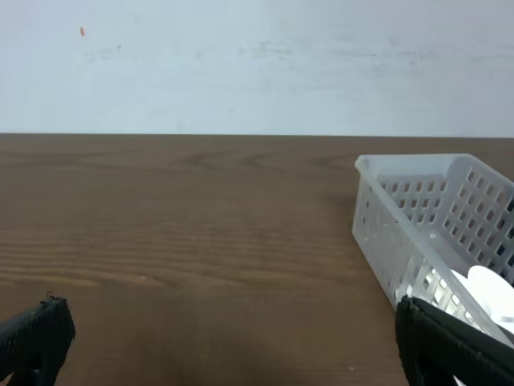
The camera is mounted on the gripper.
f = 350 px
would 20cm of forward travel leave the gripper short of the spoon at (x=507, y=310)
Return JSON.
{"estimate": false}
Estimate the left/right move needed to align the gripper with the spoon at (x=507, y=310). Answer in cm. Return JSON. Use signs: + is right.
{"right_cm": 22.8}
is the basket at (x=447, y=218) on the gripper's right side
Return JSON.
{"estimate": true}
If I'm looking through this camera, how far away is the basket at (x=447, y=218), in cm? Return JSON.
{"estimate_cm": 37.5}
